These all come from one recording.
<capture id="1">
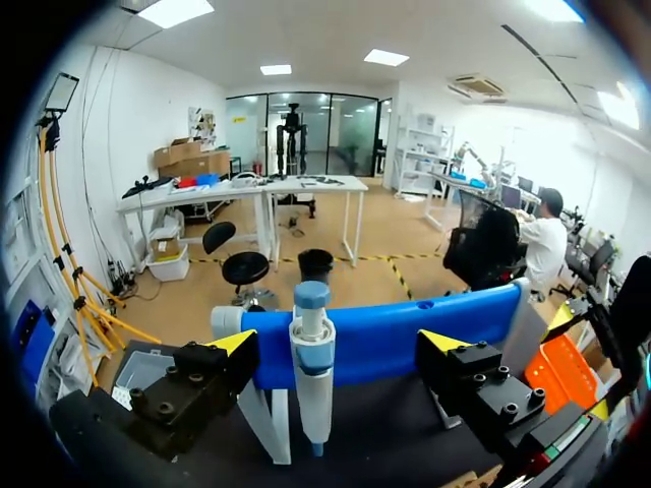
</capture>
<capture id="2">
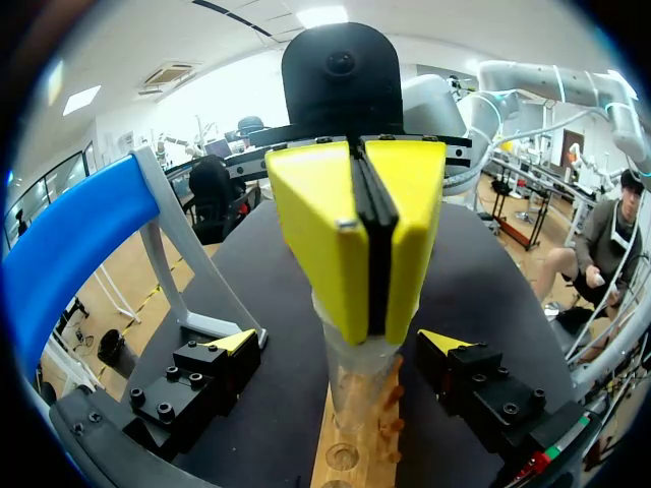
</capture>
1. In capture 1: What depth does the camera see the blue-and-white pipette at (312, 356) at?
0.3 feet
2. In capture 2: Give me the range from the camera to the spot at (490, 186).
10.6 feet
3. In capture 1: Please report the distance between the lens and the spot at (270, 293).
5.2 feet
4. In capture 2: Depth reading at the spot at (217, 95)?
12.4 feet
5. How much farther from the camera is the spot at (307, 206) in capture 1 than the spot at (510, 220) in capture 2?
3.8 feet
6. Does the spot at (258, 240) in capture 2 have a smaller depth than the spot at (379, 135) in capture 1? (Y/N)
Y
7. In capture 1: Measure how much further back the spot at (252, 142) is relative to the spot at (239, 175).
10.2 feet
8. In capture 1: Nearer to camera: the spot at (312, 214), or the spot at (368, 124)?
the spot at (312, 214)
